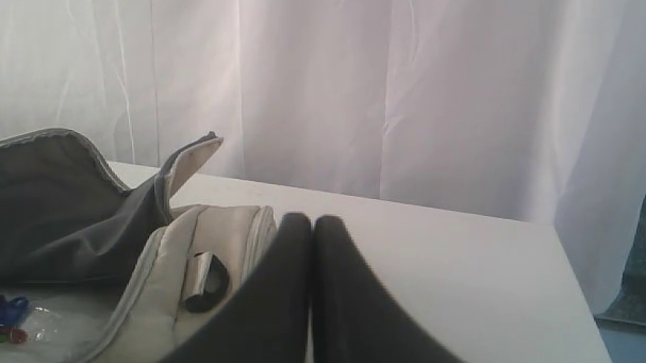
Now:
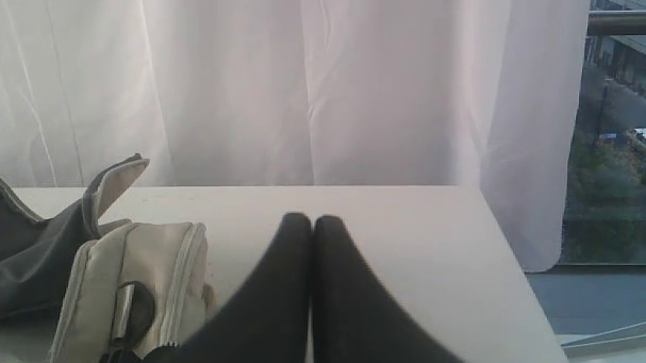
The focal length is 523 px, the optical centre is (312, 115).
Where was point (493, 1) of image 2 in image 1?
[596, 36]
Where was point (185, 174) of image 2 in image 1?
[255, 169]
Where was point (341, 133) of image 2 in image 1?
[414, 151]
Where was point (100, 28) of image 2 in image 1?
[196, 20]
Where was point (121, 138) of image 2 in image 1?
[200, 127]
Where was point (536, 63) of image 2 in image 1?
[635, 106]
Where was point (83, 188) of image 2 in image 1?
[157, 169]
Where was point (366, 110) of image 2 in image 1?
[443, 131]
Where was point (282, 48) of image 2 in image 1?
[367, 59]
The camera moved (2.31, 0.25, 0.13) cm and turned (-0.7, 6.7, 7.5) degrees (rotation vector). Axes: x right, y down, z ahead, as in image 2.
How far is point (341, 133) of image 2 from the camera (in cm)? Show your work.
Same point in image 1: (414, 151)
Lens distortion: small
Corrected for the turn = (414, 151) rotated by (0.7, -6.7, -7.5) degrees = (355, 135)
Disparity in x = 355 - 341 = 14 px
Pixels from centre = 355 - 312 = 43 px
Depth = (focal length × move right - pixels from centre × move ahead) / disparity = (523 × 2.31 - 43 × 0.13) / 14 = (1208.13 - 5.59) / 14 = 1202.54 / 14 = 85.9 cm
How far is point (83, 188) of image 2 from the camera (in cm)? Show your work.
Same point in image 1: (157, 169)
Lens distortion: small
Corrected for the turn = (157, 169) rotated by (0.7, -6.7, -7.5) degrees = (97, 189)
Disparity in x = 97 - 83 = 14 px
Pixels from centre = 97 - 312 = -215 px
Depth = (focal length × move right - pixels from centre × move ahead) / disparity = (523 × 2.31 - (-215) × 0.13) / 14 = (1208.13 - (-27.95)) / 14 = 1236.08 / 14 = 88.3 cm
